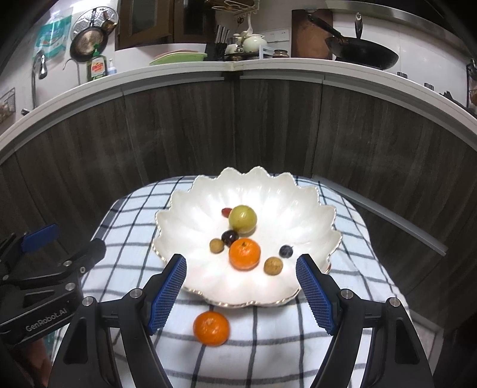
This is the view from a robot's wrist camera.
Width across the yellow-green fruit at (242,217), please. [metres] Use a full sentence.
A gripper closing on the yellow-green fruit at (242,217) needs an opening of about 0.046 metres.
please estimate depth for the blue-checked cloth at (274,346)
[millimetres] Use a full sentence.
Along the camera's viewing axis, the blue-checked cloth at (274,346) is 170 millimetres out.
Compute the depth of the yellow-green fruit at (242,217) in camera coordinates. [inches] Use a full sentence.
The z-distance from the camera to the yellow-green fruit at (242,217) is 11.5 inches.
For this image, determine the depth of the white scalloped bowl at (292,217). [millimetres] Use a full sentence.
The white scalloped bowl at (292,217) is at a depth of 334 millimetres.
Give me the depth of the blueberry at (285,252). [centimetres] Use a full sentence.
The blueberry at (285,252) sits 26.9 centimetres from the camera.
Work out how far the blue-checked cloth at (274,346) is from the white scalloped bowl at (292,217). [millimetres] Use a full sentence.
A straight line from the blue-checked cloth at (274,346) to the white scalloped bowl at (292,217) would be 227 millimetres long.
